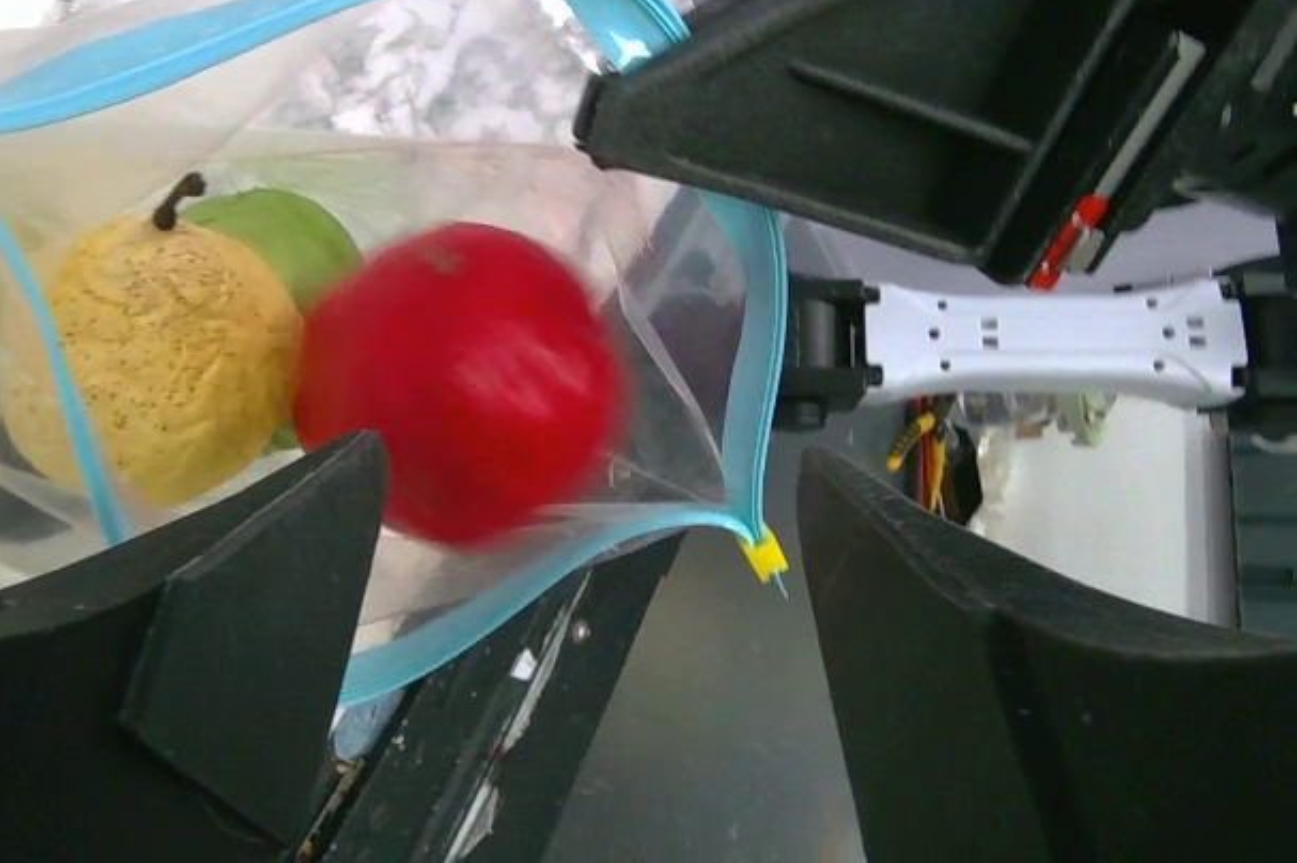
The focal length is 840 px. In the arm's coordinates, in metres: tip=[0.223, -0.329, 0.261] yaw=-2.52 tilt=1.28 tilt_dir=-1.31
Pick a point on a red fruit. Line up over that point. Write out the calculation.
Red fruit: pixel (451, 383)
Where the gripper would land: (96, 515)
Offset right in the image ≈ 0.006 m
Offset up in the image ≈ 0.023 m
Image right, in the arm's axes = (cos(yaw), sin(yaw)) = (cos(-2.52), sin(-2.52)) = (-0.813, -0.582)
Image up, in the arm's axes = (-sin(yaw), cos(yaw)) = (0.582, -0.813)
Move = offset right × image right + offset up × image up = 0.006 × (-0.813, -0.582) + 0.023 × (0.582, -0.813) = (0.009, -0.022) m
Target = tip + move = (0.223, -0.329) + (0.009, -0.022) = (0.232, -0.351) m
Distance to move = √(0.009² + (-0.022)²) = 0.024 m
Lined up already (within 0.02 m)? 0.024 ≥ 0.02, so no
